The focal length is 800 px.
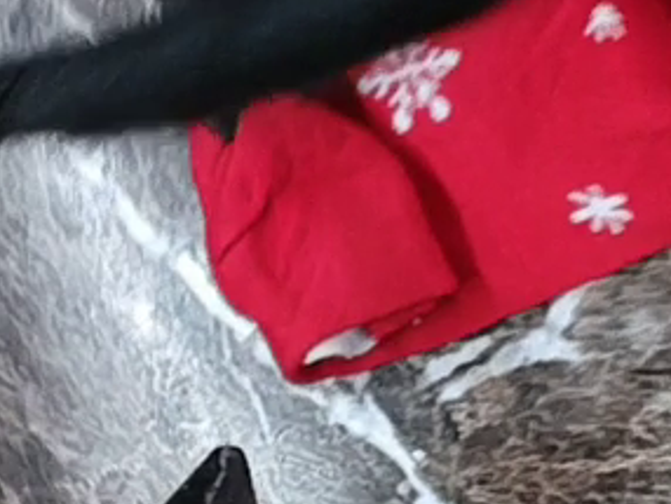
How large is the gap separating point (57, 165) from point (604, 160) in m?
0.12

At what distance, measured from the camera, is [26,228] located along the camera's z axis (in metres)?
0.18

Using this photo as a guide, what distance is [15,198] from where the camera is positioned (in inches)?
7.37

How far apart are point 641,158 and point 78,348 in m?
0.13

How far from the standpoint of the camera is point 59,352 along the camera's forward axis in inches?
7.03

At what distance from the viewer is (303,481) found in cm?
16.4

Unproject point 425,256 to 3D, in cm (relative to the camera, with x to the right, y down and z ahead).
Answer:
(1.6, 0.1, 14.6)

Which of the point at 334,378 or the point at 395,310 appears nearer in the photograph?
the point at 395,310

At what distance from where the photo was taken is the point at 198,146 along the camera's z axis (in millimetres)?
157

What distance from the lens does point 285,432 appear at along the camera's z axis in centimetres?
16.6

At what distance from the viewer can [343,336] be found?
14.6cm

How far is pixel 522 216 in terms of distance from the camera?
0.15 m

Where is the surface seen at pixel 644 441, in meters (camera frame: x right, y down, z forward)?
(0.061, 0.040, 0.152)

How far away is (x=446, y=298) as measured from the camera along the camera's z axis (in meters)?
0.15

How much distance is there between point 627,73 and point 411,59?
0.04 m

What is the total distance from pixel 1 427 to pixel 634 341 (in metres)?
0.14

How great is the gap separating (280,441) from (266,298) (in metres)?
0.04

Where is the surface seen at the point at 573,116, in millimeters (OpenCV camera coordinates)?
(47, -27, 153)

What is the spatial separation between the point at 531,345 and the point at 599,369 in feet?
0.05

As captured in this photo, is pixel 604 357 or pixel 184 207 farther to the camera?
pixel 184 207

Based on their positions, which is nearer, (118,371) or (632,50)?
(632,50)
